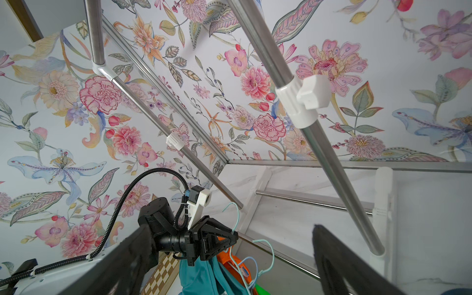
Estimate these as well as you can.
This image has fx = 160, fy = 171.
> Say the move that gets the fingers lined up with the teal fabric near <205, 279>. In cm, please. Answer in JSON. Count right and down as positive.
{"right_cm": -6.4, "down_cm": 38.1}
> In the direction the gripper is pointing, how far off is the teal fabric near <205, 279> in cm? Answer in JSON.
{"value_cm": 16.1}
